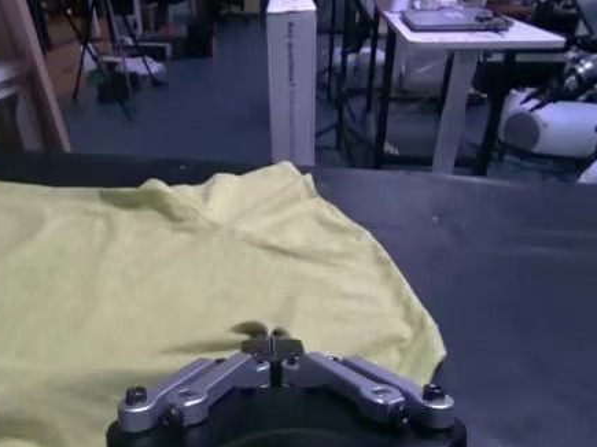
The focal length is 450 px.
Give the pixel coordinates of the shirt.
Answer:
(83, 268)

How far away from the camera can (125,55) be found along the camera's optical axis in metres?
4.28

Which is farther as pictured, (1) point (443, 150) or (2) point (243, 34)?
(2) point (243, 34)

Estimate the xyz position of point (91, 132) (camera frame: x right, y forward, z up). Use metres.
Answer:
(-1.413, 2.955, 0.623)

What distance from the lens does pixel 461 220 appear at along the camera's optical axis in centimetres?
44.1

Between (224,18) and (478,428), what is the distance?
24.637 feet

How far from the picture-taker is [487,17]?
4.311 feet

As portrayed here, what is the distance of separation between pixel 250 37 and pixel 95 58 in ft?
8.48

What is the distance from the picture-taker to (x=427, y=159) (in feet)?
7.78

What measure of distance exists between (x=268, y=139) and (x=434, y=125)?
107.0 centimetres

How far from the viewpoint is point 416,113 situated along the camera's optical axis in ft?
10.50

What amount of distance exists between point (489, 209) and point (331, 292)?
20.6 cm

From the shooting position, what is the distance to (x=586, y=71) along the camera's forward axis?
70.86 inches

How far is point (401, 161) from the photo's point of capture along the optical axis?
7.724 ft

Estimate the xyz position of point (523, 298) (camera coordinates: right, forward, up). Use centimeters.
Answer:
(16.4, 34.9, -5.5)

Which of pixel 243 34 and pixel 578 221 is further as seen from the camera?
pixel 243 34

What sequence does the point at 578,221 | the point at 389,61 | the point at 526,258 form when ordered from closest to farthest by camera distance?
the point at 526,258
the point at 578,221
the point at 389,61

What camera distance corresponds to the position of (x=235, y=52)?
499.3cm
